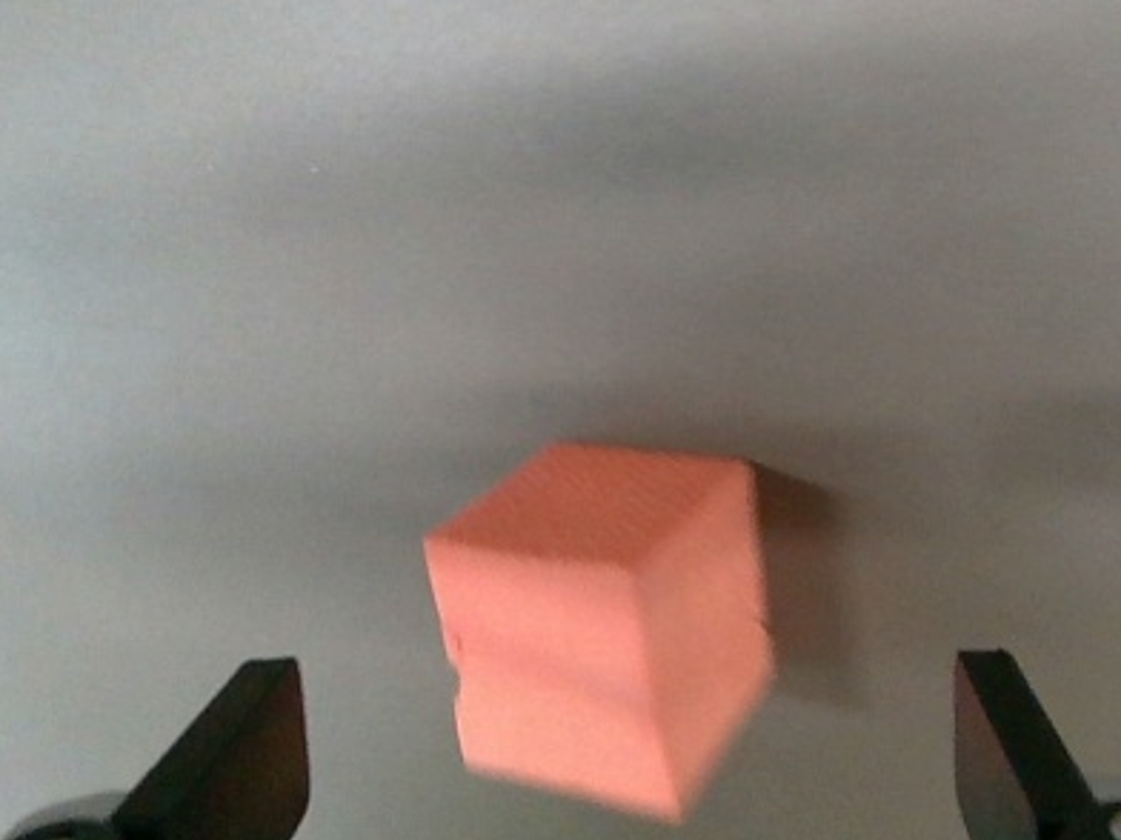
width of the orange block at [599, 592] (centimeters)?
Roughly 7.7 cm.
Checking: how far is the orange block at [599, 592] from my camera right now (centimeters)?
That's 23.1 cm.
